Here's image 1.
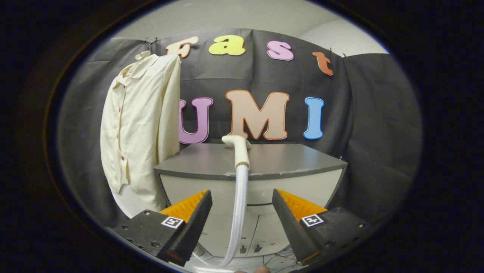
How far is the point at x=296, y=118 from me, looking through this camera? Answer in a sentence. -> The camera is 26.4 in from the point at x=296, y=118.
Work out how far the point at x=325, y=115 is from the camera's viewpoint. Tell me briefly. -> 26.9 in.
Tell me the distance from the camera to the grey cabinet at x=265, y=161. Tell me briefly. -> About 12.8 in from the camera.
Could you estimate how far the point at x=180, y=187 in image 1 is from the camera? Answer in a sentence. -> I'd estimate 9.5 in.
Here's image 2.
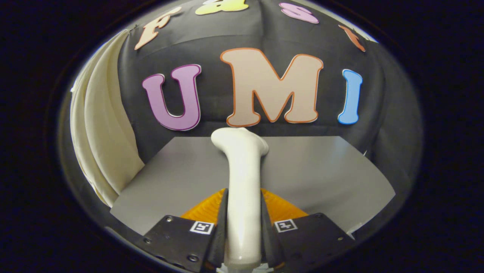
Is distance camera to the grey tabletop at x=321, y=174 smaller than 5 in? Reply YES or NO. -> NO
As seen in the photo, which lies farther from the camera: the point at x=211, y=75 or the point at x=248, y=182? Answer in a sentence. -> The point at x=211, y=75 is the farther one.
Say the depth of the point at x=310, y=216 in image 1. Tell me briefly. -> Somewhere near 2.8 in.
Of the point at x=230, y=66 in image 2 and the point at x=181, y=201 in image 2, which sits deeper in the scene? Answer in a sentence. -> I'd go with the point at x=230, y=66 in image 2.
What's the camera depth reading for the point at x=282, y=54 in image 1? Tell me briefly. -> 22.8 in from the camera.
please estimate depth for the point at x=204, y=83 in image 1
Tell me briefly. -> Estimated at 22.9 in.
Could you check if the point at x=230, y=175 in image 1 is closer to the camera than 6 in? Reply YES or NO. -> NO
